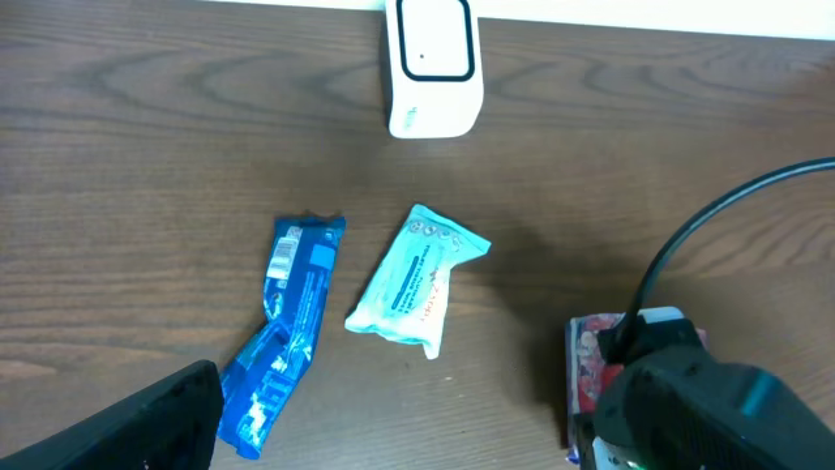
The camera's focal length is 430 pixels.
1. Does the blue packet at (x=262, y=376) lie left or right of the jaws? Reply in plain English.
Relative to the end effector, the blue packet at (x=262, y=376) falls on the left.
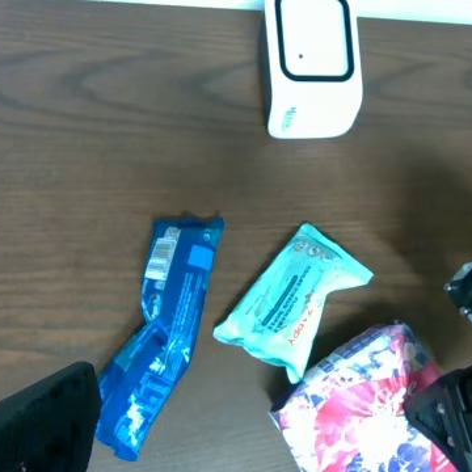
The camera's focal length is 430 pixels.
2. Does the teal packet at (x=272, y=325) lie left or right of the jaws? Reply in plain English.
Relative to the end effector, the teal packet at (x=272, y=325) falls on the left.
